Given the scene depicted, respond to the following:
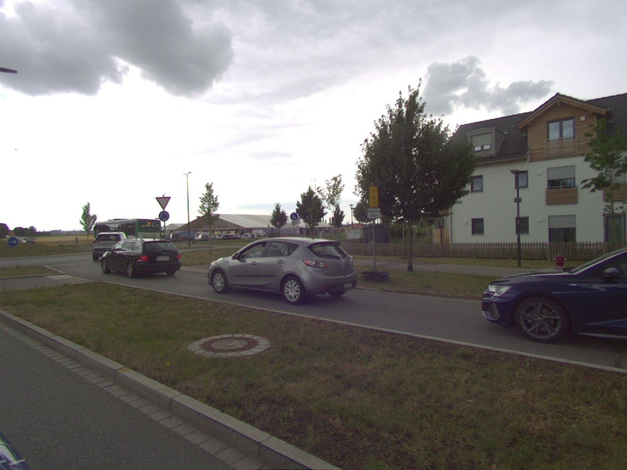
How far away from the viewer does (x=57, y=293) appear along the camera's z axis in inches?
400

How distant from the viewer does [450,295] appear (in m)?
9.70

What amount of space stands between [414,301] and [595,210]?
66.6 ft

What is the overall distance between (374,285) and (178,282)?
6479 millimetres

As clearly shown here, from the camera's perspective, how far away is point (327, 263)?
27.1 ft

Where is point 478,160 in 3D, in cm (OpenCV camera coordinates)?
(588, -259, 1424)

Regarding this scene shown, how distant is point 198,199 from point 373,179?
18893 millimetres

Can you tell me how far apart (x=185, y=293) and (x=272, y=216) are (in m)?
49.5

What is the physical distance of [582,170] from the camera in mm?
23662

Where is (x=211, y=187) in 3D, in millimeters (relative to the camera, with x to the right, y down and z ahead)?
(-7961, -3548, 29977)

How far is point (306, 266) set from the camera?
8228 mm

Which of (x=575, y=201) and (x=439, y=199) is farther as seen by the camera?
(x=575, y=201)

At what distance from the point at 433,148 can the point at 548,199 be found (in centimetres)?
1527

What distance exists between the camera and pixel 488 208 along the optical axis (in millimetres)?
27010

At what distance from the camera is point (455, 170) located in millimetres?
13456

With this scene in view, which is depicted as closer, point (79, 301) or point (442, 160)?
point (79, 301)

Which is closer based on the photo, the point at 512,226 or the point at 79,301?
the point at 79,301

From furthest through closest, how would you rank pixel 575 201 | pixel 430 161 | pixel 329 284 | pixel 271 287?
1. pixel 575 201
2. pixel 430 161
3. pixel 271 287
4. pixel 329 284

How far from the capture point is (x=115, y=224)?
1550 inches

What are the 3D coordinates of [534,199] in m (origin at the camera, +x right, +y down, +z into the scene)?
(13.88, -2.19, 25.26)

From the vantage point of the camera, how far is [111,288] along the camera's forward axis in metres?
10.8

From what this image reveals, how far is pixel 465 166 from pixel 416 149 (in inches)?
93.7

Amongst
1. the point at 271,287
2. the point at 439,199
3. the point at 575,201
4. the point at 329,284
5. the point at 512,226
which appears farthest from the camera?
the point at 512,226
